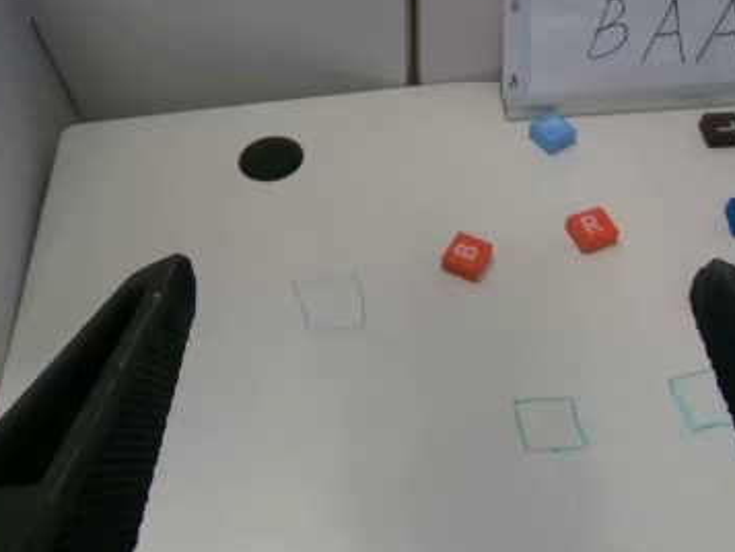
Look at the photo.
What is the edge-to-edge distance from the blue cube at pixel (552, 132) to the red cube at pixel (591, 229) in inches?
3
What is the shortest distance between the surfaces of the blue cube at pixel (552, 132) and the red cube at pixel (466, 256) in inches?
5
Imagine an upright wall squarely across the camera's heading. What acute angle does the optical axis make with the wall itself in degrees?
38
